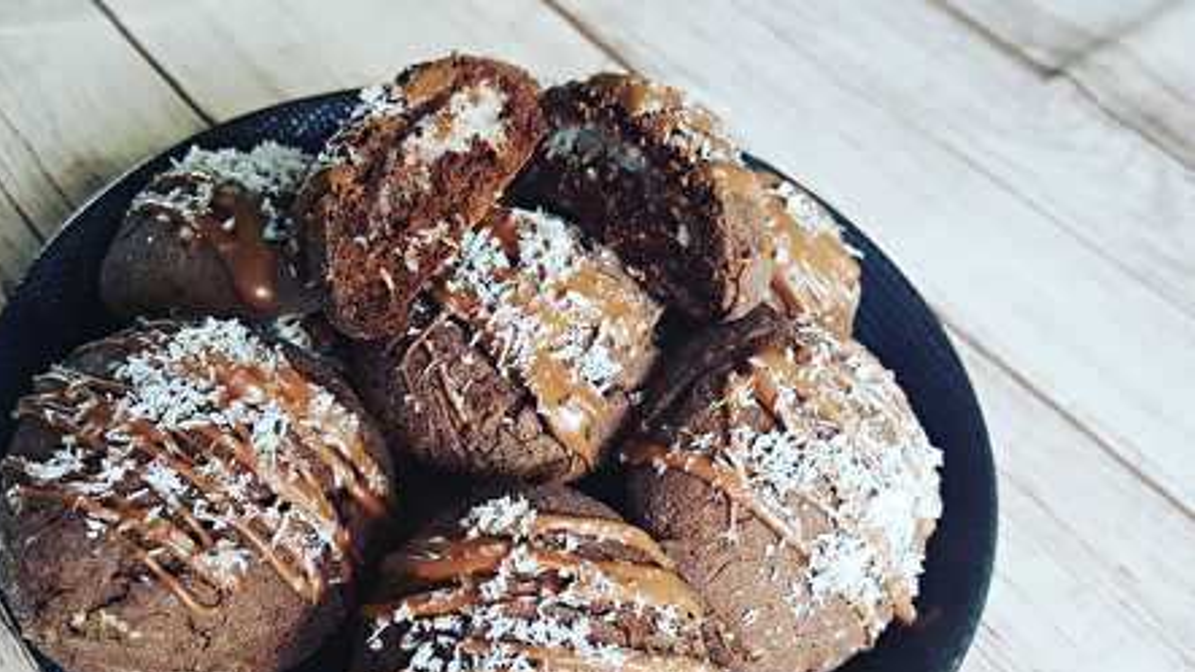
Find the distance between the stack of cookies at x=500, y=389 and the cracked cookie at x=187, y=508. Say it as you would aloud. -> Seven centimetres
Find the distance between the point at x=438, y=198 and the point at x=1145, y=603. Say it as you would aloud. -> Nineteen centimetres
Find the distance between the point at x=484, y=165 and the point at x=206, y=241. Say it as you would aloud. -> Six centimetres
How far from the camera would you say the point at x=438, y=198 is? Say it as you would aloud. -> Forty-one centimetres
